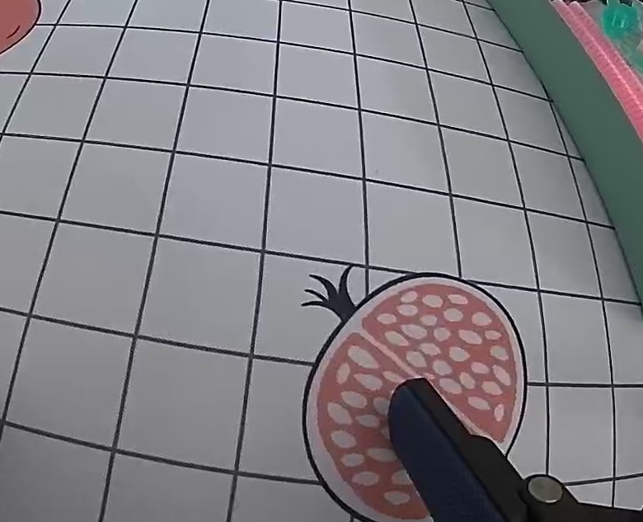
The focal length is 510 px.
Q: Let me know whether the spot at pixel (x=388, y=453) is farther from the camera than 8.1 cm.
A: yes
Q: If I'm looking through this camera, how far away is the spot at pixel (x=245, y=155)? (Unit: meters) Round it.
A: Somewhere near 0.15 m.
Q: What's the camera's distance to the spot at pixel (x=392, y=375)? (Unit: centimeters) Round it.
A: Approximately 13 cm.
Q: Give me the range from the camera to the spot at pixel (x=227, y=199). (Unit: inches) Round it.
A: 6 in from the camera.
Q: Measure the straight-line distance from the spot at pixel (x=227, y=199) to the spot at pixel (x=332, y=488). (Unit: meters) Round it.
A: That's roughly 0.08 m.
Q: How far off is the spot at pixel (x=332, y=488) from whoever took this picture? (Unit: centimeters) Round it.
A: Estimated at 11 cm.
